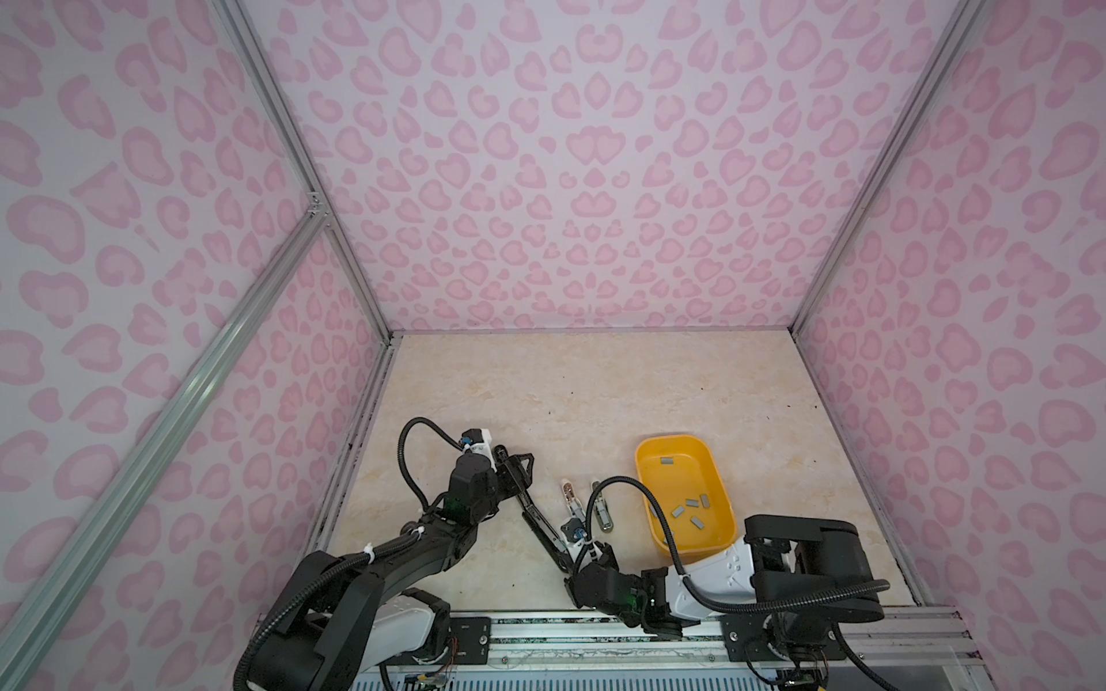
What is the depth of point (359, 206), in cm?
97.6
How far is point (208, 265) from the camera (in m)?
0.680
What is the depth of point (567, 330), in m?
1.256
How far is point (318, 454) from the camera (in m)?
0.973
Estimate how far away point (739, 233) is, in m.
1.041
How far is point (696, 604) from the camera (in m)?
0.564
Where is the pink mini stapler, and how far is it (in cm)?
(565, 485), 86.9 cm
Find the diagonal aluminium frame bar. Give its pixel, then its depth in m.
(235, 330), 0.692 m
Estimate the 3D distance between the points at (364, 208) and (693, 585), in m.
0.989
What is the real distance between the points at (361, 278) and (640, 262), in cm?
71.6
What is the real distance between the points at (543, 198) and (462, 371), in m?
0.486
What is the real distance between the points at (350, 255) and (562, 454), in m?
0.703
